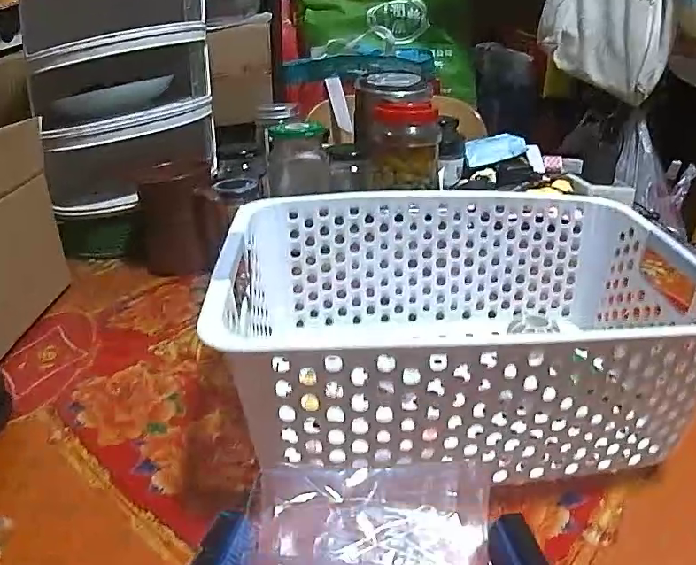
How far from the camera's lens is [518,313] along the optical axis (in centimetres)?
46.1

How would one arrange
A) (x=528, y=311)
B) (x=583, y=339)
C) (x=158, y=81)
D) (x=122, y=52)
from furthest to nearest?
(x=158, y=81), (x=122, y=52), (x=528, y=311), (x=583, y=339)

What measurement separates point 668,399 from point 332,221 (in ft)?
0.885

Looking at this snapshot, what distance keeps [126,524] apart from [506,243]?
1.156 feet

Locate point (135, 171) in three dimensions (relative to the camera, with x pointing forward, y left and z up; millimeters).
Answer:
(621, 256, 143)

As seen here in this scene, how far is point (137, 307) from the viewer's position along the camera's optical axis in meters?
0.527

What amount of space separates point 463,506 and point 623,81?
959 millimetres

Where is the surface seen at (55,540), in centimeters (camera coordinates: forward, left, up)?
(27.2, 18.3, -14.9)

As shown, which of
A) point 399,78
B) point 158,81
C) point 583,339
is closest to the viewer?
point 583,339

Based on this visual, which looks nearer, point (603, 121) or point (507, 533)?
point (507, 533)

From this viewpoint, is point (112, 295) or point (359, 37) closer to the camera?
point (112, 295)

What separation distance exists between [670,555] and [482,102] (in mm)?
1153

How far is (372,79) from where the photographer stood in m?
0.724

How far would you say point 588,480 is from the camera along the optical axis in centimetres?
31.0

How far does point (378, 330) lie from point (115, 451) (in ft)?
0.755

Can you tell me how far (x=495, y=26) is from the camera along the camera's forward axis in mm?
1295

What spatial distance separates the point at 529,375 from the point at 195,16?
596 millimetres

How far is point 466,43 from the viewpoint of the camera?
3.813ft

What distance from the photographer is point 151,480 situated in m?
0.320

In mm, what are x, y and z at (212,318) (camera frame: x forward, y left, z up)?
(252, 64, -16)

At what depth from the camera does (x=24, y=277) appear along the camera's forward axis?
486mm

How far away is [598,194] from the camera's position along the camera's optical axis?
77.7 cm
